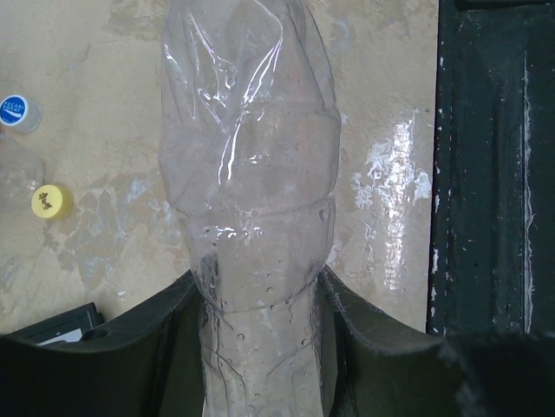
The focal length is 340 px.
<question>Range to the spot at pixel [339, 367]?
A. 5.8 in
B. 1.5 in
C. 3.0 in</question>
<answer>C</answer>
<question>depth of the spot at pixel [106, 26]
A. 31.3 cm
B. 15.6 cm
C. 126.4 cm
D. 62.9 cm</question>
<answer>A</answer>
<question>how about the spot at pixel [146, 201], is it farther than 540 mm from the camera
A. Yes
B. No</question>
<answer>B</answer>
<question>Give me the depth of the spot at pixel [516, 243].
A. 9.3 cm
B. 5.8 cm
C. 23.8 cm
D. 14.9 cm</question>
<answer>C</answer>
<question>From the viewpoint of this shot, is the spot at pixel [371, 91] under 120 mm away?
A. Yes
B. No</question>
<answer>B</answer>
